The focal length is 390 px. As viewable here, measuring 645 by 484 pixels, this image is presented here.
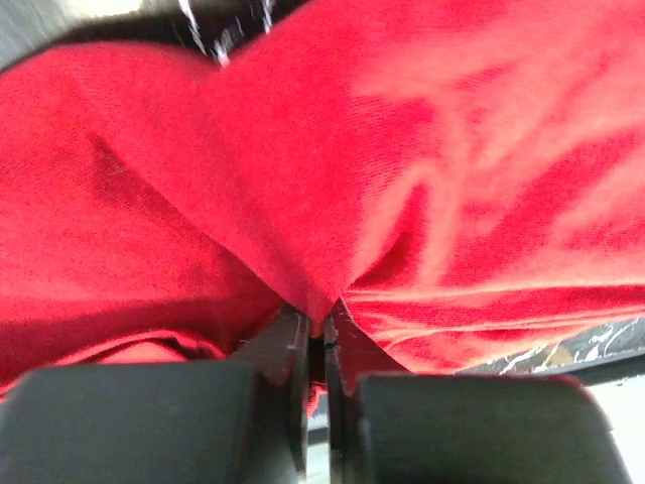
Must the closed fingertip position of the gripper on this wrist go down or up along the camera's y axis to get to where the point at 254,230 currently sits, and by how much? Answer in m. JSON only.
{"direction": "up", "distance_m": 0.024}

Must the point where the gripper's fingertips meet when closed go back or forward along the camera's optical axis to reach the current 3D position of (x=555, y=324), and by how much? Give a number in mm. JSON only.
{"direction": "forward", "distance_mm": 25}

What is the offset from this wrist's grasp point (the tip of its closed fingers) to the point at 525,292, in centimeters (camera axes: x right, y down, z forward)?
(8.4, 0.0, 1.1)

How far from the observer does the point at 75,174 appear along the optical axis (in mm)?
95

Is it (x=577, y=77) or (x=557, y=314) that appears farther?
(x=557, y=314)

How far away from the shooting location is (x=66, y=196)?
0.319ft

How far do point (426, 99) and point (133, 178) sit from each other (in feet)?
0.261

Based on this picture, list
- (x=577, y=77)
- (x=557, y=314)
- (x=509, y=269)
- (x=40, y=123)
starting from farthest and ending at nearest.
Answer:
(x=557, y=314) → (x=509, y=269) → (x=577, y=77) → (x=40, y=123)

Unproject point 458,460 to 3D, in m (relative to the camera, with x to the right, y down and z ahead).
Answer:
(0.011, 0.018, 0.033)

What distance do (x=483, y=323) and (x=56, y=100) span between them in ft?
0.526

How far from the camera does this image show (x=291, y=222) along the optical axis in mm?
112

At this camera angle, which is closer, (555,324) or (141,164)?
(141,164)

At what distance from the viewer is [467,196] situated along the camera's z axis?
0.414 feet

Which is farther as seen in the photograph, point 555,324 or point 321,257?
point 555,324

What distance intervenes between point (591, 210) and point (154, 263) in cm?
14.8

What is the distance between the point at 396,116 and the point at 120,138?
69mm

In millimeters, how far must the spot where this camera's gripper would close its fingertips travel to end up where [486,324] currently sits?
73

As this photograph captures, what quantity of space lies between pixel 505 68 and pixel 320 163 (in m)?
0.056

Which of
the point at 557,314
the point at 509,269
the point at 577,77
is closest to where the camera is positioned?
the point at 577,77

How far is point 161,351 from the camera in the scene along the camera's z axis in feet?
0.429

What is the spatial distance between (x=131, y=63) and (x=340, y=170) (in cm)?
5.5

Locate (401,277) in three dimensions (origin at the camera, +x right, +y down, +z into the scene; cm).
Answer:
(2.6, 1.1, 13.3)

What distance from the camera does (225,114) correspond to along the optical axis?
9.4cm

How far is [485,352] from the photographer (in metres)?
0.182

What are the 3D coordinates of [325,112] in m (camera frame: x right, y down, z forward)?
(0.000, -0.033, 0.098)

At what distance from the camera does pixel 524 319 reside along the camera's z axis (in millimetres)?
166

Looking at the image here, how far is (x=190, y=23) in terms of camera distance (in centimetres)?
8.4
